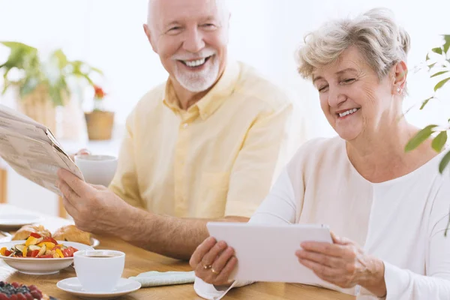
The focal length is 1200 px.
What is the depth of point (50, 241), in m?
2.382
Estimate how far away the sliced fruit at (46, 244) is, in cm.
235.0
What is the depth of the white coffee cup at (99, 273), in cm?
216.3
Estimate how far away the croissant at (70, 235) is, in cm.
255.4
